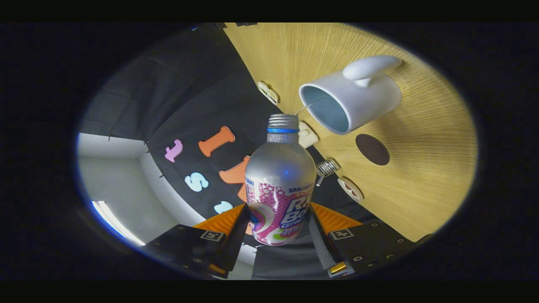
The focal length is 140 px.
How much is the width of the bottle (cm)? Answer: 5.6 cm.
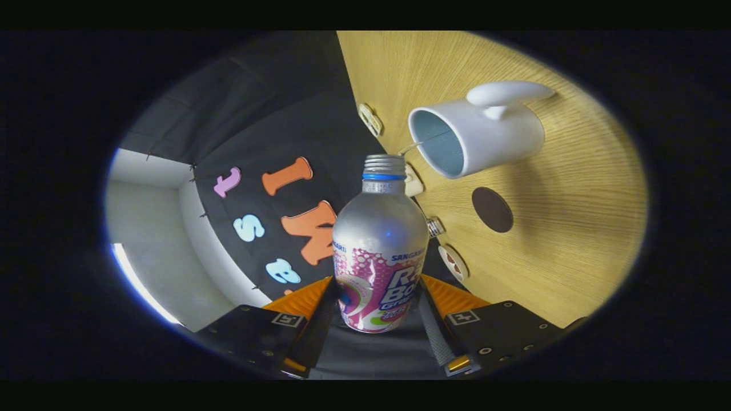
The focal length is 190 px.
How much is the width of the silver bottle (cm)? Answer: 5.6 cm.
